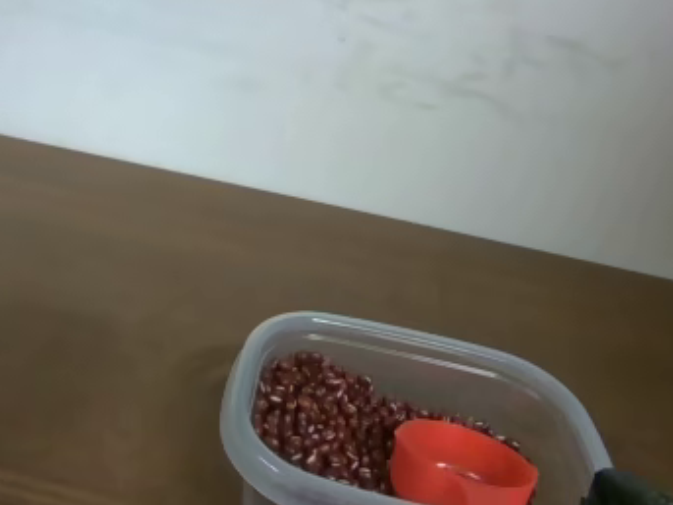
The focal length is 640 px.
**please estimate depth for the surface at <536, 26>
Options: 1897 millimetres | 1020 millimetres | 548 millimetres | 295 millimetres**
548 millimetres

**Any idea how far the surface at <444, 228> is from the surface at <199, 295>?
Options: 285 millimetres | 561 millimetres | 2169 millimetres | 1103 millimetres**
285 millimetres

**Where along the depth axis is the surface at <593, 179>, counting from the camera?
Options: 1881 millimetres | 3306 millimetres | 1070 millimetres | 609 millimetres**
609 millimetres

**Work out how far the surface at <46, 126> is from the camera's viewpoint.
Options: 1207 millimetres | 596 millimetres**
596 millimetres

